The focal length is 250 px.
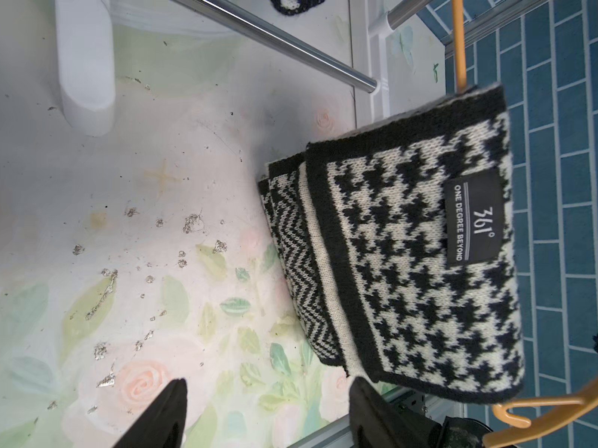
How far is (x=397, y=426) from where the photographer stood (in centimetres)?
6.7

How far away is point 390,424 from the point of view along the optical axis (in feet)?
0.224

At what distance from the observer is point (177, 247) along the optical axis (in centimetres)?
22.2

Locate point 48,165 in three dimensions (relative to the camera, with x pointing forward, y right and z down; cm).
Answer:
(16.5, -18.6, -4.1)

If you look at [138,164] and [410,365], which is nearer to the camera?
[138,164]

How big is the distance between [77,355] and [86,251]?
0.074m

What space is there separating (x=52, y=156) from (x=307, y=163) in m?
0.196

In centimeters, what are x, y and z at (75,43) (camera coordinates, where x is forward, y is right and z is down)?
(15.2, -14.5, -11.0)

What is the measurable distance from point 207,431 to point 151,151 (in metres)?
0.257

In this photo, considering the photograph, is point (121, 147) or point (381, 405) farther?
point (121, 147)

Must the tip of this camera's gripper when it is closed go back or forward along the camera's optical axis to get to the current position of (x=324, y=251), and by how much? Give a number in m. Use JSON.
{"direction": "forward", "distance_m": 0.144}

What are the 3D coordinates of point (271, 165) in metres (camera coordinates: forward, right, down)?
(0.256, -0.030, -0.054)

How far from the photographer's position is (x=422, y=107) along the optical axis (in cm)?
19.0

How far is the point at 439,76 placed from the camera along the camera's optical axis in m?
0.666

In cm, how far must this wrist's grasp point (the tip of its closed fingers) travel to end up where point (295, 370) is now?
24.6

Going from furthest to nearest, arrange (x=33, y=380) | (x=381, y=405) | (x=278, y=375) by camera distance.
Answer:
(x=278, y=375), (x=33, y=380), (x=381, y=405)

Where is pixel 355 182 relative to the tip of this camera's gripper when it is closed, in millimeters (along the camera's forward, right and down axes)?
(116, 55, -86)

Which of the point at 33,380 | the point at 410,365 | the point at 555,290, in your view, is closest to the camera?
the point at 33,380

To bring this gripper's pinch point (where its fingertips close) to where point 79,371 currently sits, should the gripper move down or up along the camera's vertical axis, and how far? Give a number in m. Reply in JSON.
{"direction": "down", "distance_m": 0.049}

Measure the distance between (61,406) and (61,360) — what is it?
0.031m

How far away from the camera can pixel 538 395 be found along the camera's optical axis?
56.2cm

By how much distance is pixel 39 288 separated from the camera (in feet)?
0.510

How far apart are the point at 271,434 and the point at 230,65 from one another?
0.393m

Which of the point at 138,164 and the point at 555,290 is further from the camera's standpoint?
the point at 555,290

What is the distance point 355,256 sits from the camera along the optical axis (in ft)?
0.742

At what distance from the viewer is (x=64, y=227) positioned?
6.61 inches

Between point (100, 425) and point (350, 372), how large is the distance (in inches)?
8.99
